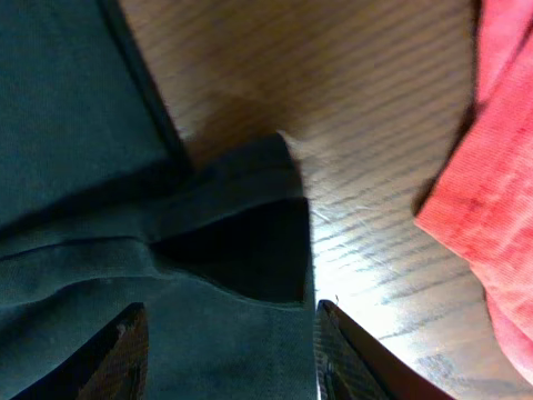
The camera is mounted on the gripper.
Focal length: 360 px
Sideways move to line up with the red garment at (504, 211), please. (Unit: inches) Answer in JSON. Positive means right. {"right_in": 3.5}
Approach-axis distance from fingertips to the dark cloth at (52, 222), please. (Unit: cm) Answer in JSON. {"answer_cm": 5.1}
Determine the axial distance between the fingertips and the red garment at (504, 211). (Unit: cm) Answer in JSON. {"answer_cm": 3.1}
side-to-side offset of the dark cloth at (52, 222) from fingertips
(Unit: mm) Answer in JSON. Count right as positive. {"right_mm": -69}
